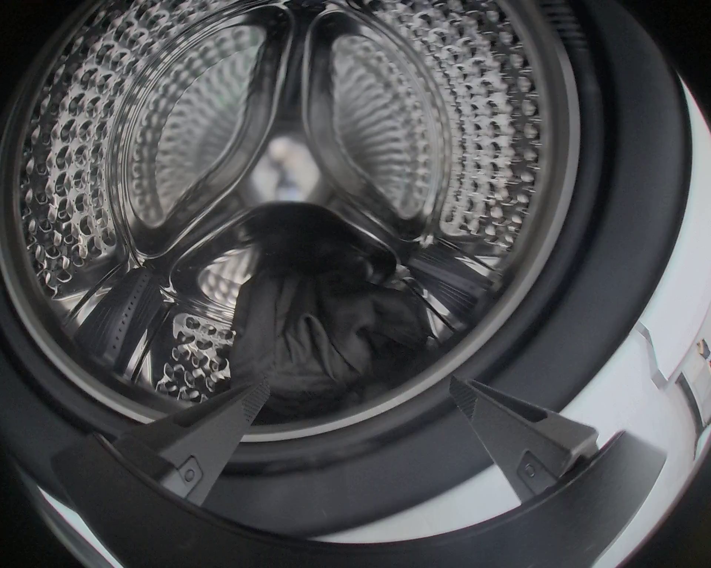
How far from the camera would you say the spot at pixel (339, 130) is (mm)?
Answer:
194 mm.
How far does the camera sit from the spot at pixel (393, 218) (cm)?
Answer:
30.5 cm.
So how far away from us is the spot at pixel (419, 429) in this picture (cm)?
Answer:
11.0 cm.
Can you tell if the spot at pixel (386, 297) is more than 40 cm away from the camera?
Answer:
No.
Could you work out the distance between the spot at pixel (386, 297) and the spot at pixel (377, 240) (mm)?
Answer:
145 mm.
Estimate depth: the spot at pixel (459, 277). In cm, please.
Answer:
22.5 cm.
